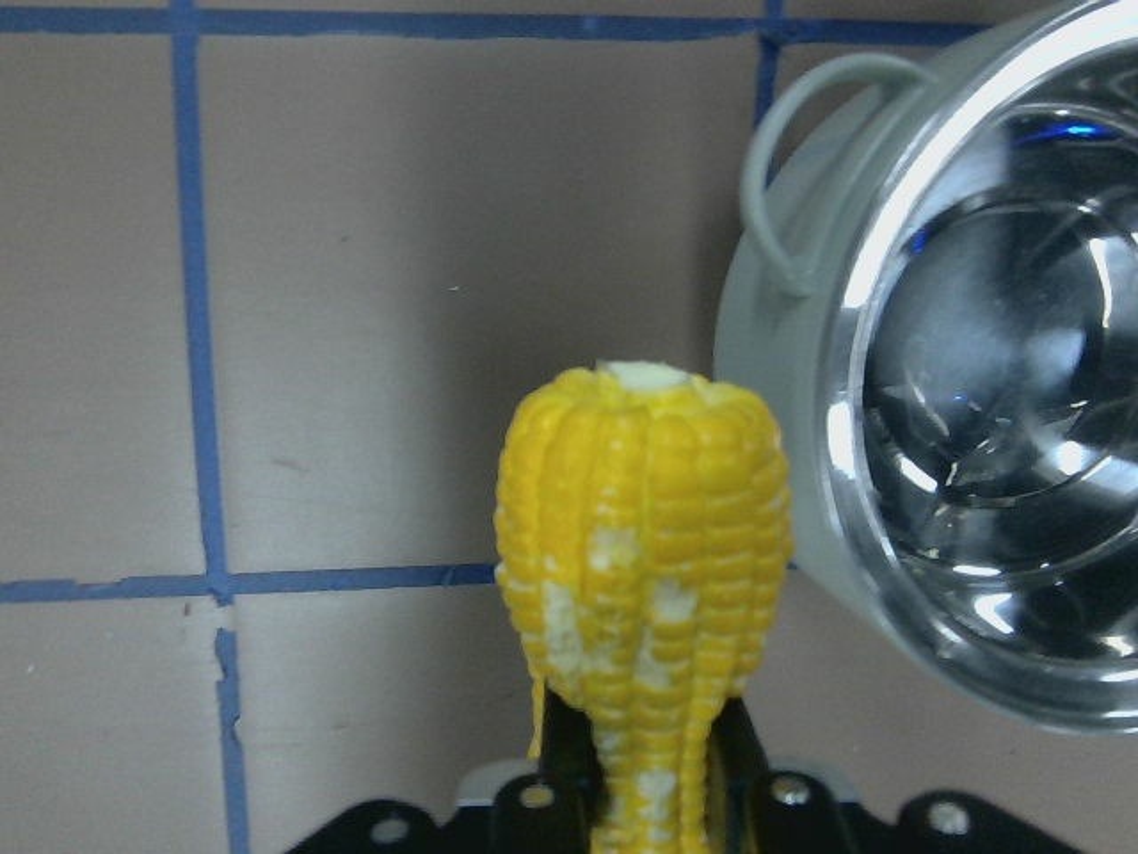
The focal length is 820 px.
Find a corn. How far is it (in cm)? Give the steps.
Location: (642, 516)
Edges: (509, 608), (772, 608)
Apparent size = 772 - 509 = 263 px
Real size ≈ 4.5 cm
Distance from the camera = focal length * real size / apparent size = 820 * 4.5 / 263 = 14.0 cm
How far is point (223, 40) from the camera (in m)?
0.330
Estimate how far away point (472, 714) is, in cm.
39.0
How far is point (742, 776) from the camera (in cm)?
12.7
